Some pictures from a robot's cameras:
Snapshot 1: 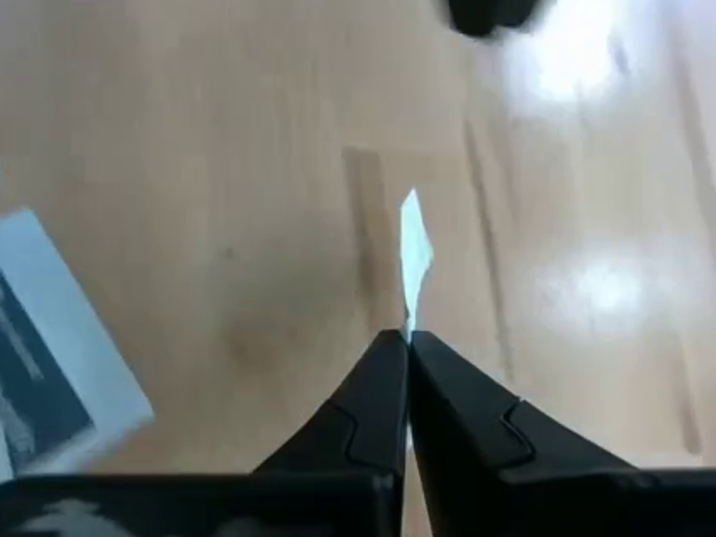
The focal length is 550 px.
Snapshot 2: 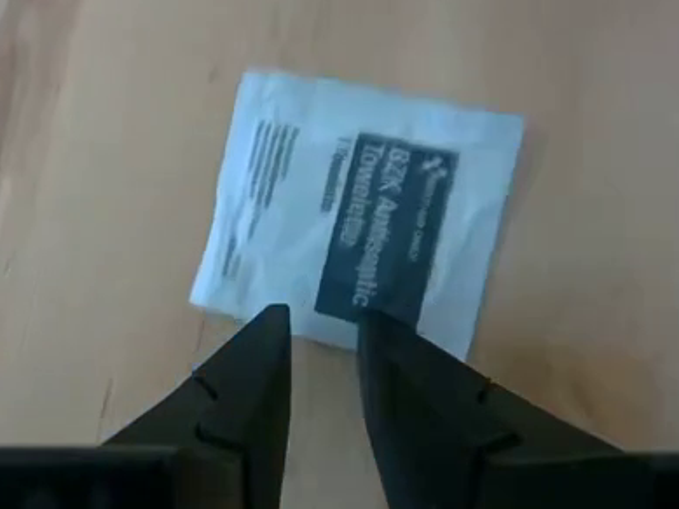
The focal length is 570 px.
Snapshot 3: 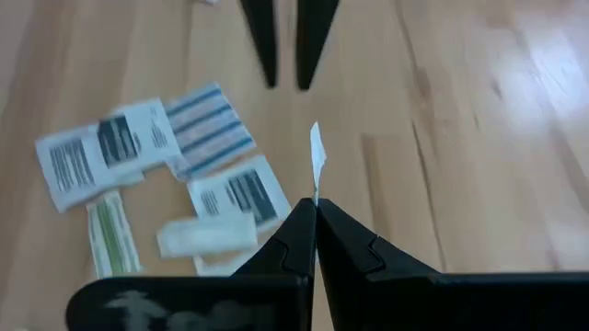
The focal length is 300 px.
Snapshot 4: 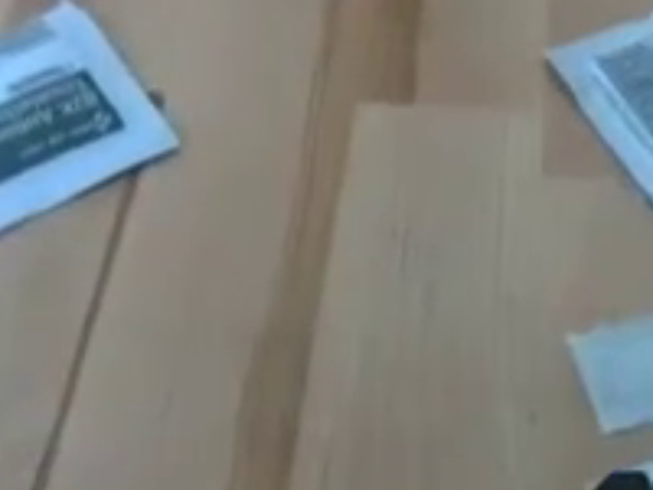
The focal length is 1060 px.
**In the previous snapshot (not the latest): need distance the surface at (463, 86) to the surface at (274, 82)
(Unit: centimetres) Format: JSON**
{"estimate_cm": 20.2}

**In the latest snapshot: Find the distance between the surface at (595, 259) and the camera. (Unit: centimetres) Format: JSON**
{"estimate_cm": 21.8}

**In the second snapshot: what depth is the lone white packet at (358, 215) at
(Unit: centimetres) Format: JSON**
{"estimate_cm": 11.2}

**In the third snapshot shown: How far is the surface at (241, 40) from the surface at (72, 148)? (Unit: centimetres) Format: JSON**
{"estimate_cm": 14.7}

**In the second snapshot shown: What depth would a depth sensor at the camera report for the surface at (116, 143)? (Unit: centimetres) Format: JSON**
{"estimate_cm": 12.2}

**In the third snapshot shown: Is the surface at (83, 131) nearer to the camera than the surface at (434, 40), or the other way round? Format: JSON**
{"estimate": "surface at (83, 131)"}

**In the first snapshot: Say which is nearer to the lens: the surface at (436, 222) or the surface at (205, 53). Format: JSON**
{"estimate": "surface at (205, 53)"}

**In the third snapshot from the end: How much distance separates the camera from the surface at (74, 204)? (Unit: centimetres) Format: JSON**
{"estimate_cm": 12.1}

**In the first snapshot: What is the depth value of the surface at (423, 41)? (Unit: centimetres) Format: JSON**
{"estimate_cm": 16.6}

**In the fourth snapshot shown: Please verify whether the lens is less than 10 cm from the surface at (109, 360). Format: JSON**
{"estimate": false}

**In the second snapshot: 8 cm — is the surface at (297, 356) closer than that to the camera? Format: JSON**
{"estimate": false}

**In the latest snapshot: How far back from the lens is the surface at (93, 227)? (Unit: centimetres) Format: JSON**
{"estimate_cm": 24.1}

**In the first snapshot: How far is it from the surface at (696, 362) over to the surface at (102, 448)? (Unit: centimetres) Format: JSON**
{"estimate_cm": 20.1}

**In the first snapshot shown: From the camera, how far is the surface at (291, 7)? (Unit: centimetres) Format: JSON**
{"estimate_cm": 14.7}

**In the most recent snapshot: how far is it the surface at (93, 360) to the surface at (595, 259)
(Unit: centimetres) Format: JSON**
{"estimate_cm": 10.1}

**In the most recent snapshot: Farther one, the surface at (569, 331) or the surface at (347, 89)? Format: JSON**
{"estimate": "surface at (347, 89)"}

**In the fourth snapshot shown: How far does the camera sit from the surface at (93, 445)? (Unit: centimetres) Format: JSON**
{"estimate_cm": 20.9}

